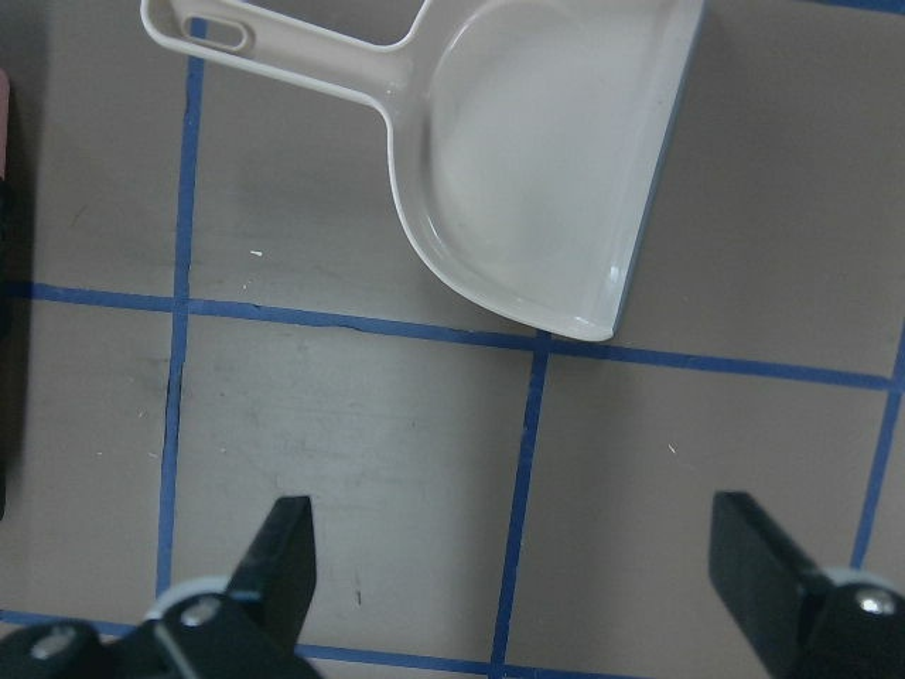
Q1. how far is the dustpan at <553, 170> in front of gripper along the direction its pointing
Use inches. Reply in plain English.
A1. Projected onto the approach axis, the distance from the fingertips to the dustpan at <553, 170> comes to 11.1 inches.

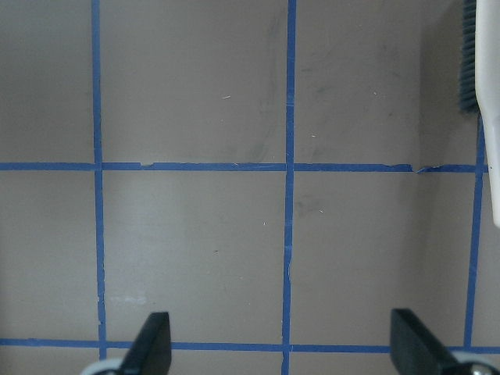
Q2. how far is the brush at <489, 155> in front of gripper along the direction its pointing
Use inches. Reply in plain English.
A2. Projected onto the approach axis, the distance from the fingertips to the brush at <489, 155> comes to 9.5 inches.

